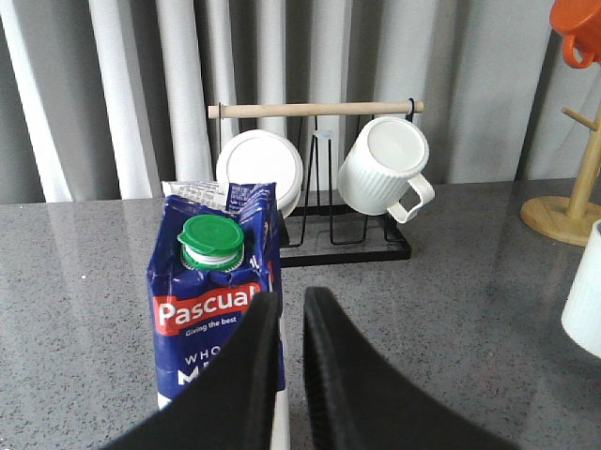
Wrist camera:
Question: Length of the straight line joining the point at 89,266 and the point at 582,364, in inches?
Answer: About 20.4 inches.

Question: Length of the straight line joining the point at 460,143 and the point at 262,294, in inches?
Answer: About 28.0 inches.

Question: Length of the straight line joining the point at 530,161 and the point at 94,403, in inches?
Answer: About 28.8 inches.

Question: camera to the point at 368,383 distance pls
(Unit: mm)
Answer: About 72 millimeters.

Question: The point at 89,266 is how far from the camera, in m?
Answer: About 0.542 meters.

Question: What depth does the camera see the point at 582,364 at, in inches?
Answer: About 16.2 inches.

